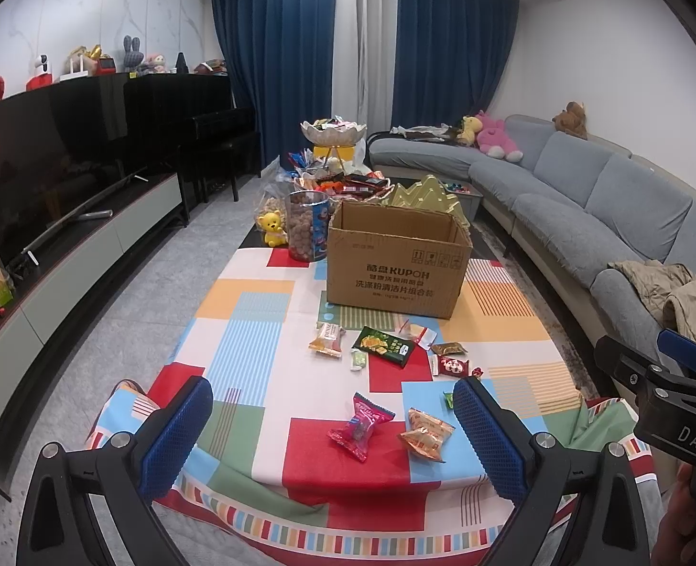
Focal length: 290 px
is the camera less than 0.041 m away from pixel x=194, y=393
No.
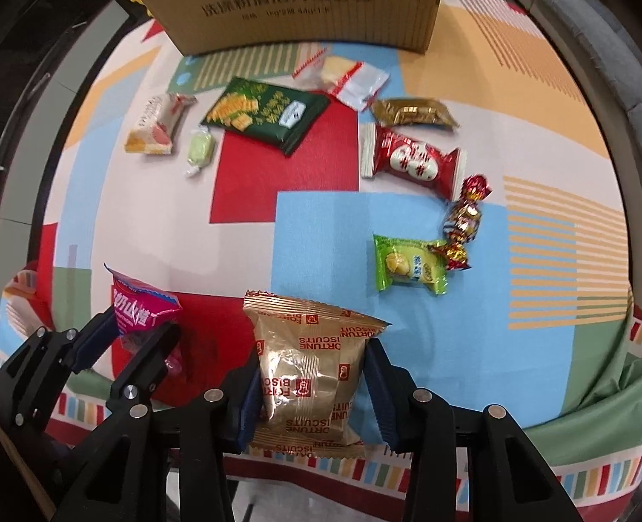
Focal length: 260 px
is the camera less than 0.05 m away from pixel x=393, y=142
No.
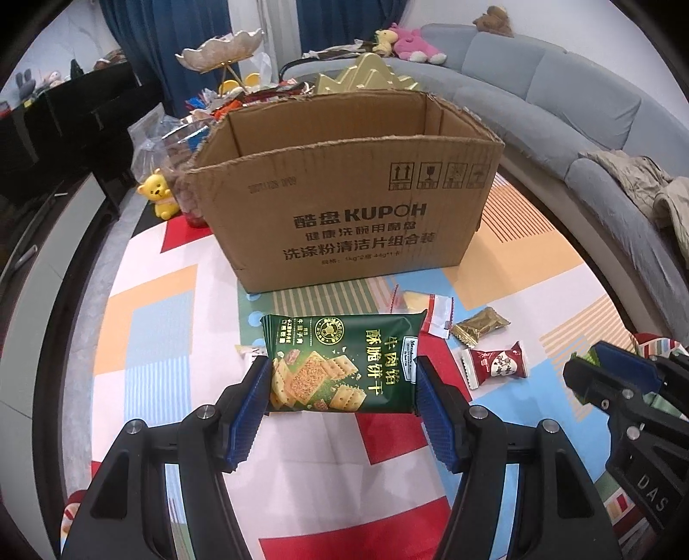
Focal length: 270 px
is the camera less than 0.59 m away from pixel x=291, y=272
Yes.
